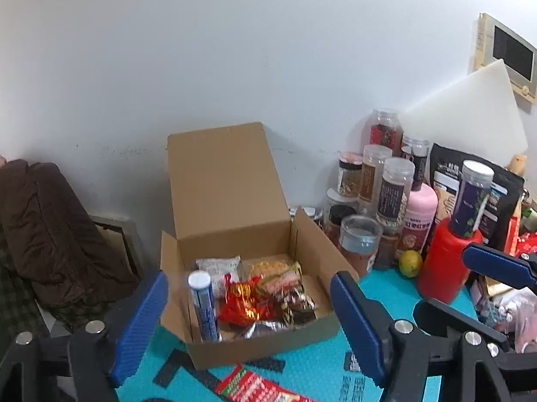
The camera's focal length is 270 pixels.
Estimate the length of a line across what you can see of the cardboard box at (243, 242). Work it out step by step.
True size ≈ 26.8 cm
Opposite edges: (161, 256), (321, 230)
Apparent size = sqrt((321 - 161)^2 + (256 - 230)^2) = 162 px
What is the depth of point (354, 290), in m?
0.091
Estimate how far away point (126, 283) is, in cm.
82.6
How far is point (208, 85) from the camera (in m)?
0.601
